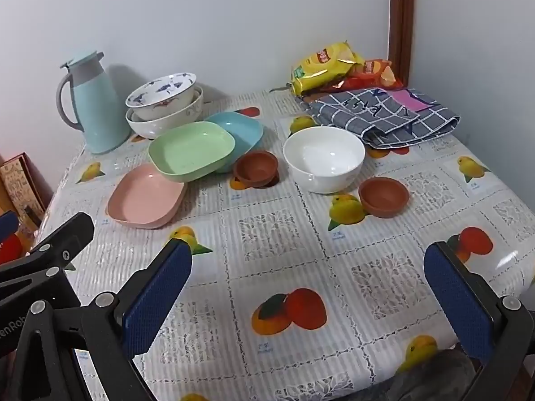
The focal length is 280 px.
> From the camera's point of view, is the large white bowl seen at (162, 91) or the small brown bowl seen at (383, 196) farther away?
The large white bowl.
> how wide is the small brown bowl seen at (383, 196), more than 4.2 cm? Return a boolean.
True
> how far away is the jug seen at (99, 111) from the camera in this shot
491 mm.
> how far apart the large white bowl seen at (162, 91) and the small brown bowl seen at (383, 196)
581 mm.
